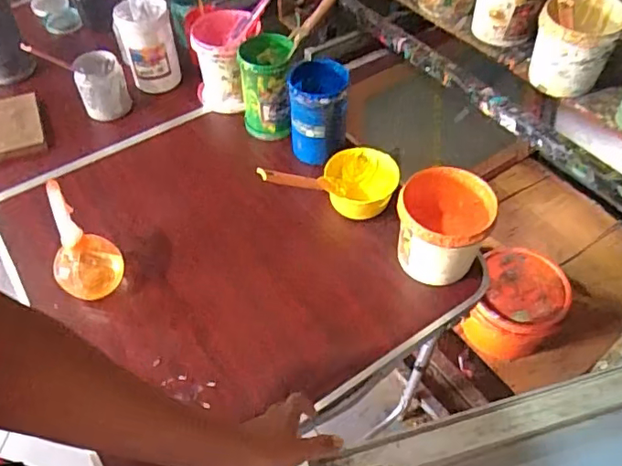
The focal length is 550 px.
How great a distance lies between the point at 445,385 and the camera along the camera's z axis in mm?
1296

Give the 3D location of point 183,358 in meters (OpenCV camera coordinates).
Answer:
(-0.168, 0.166, 0.725)

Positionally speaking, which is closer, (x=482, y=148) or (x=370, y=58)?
(x=370, y=58)

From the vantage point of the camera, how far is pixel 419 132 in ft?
4.178

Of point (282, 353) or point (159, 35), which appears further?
point (159, 35)

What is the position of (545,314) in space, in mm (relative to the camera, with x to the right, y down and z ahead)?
(503, 175, 1189)

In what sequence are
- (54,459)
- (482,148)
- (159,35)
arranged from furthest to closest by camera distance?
(482,148) > (159,35) > (54,459)

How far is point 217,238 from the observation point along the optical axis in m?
0.842

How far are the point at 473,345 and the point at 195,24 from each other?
0.952 meters

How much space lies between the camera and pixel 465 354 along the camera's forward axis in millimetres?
1338

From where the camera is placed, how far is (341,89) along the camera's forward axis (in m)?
0.865

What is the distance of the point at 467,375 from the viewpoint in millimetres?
1296

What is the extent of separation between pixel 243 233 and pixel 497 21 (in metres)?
0.586

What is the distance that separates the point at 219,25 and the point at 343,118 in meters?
0.343

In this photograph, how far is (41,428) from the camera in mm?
419

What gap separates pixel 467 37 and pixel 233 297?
66.2 cm

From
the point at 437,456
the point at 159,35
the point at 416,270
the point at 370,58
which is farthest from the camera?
the point at 370,58

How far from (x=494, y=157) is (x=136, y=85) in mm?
1009

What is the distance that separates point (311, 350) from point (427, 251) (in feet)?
0.681

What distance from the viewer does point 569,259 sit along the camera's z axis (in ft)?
4.848

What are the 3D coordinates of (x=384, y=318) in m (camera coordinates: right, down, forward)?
(0.103, 0.119, 0.771)

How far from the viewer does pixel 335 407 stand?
0.706 metres

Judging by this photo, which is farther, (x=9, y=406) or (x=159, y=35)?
(x=159, y=35)
